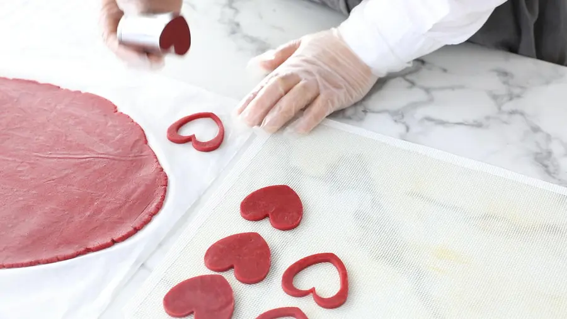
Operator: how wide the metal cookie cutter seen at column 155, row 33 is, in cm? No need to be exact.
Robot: 4
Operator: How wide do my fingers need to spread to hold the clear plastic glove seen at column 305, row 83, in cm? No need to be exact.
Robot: 10
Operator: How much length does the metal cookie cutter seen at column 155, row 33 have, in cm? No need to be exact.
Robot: 8
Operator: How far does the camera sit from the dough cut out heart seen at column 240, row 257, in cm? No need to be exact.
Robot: 81
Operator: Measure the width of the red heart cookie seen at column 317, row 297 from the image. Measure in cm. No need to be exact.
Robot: 6
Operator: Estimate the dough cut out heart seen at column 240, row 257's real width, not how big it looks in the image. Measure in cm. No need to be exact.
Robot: 6
